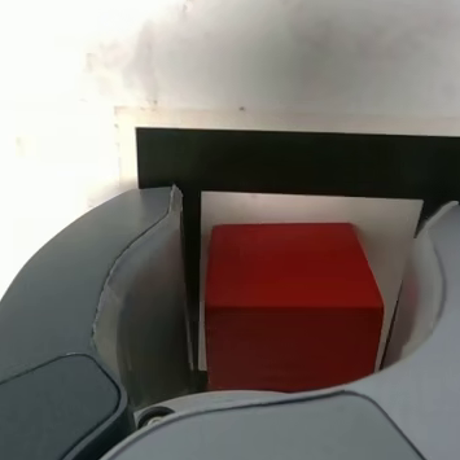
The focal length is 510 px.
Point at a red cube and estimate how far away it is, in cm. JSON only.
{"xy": [292, 296], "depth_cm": 11.7}
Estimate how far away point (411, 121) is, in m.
0.128
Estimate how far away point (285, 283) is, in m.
0.121
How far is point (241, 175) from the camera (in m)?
0.141
